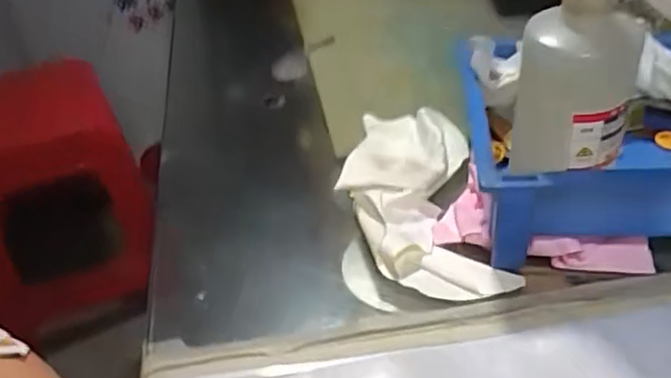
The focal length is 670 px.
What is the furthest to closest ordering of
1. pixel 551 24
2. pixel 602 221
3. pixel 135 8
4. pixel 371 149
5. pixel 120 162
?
pixel 135 8 → pixel 120 162 → pixel 371 149 → pixel 602 221 → pixel 551 24

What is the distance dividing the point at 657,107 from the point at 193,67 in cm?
125.3

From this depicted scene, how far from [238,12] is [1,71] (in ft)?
1.67

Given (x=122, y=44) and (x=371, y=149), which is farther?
(x=122, y=44)

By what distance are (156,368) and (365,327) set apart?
0.460 ft

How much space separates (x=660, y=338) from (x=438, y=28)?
1.742 feet

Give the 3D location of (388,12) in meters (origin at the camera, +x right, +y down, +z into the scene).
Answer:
(0.074, -0.247, 0.933)

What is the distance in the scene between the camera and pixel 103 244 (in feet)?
5.02

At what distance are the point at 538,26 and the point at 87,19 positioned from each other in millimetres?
1436

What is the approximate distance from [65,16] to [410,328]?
147.4cm

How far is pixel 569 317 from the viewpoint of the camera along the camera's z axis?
45.0cm

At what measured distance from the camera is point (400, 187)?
54.9 cm

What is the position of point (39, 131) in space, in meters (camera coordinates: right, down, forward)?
(-0.601, -0.117, 1.351)

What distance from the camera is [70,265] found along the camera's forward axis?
1.55 meters

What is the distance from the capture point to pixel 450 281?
478 millimetres

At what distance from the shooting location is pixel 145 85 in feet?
5.52

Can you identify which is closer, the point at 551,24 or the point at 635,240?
the point at 551,24

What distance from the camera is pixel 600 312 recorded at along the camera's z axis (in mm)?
456

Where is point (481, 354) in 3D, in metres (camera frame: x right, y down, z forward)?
(0.094, 0.107, 0.431)

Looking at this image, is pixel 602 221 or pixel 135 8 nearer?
pixel 602 221

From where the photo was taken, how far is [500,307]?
18.03 inches

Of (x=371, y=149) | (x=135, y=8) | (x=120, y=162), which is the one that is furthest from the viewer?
(x=135, y=8)

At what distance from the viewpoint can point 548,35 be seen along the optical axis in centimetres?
41.4
